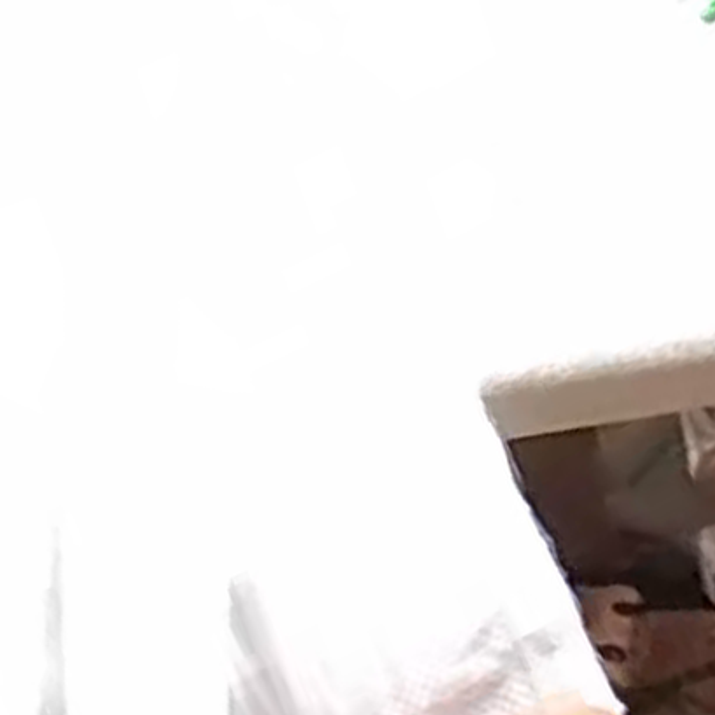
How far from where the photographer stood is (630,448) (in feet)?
1.988

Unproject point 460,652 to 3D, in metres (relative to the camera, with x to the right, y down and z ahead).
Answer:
(0.026, 0.075, 0.333)

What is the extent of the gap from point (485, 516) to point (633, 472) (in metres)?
0.281

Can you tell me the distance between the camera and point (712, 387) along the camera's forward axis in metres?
0.364

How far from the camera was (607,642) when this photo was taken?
0.516m

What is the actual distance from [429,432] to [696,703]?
217 mm

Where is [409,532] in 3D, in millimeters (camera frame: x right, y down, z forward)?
(13, 44, 335)

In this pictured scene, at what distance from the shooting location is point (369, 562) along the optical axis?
1.082 ft

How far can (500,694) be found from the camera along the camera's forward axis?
1.101 feet

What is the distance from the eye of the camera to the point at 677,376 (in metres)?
0.362

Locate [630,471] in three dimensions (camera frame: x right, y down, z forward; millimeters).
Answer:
(125, 52, 606)

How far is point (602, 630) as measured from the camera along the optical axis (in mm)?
521

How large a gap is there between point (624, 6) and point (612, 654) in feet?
0.798

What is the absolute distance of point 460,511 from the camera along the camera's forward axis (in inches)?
13.37

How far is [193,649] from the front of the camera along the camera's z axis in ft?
1.031

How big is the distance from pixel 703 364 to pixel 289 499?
0.389ft
